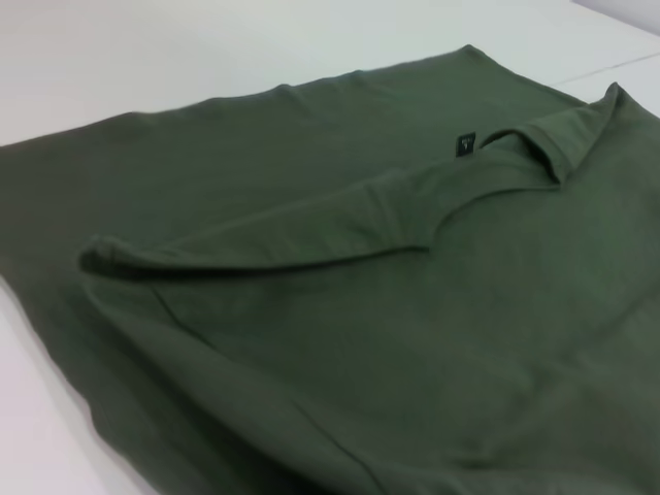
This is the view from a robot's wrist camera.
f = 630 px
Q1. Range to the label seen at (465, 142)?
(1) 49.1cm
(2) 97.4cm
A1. (1)

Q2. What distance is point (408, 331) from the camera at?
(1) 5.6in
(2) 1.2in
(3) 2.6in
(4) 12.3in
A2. (4)

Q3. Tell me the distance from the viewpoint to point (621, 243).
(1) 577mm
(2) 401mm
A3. (2)

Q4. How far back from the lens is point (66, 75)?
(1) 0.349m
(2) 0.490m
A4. (2)

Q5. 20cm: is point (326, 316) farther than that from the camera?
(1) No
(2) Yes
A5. (2)

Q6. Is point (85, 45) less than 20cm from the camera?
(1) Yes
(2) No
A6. (2)

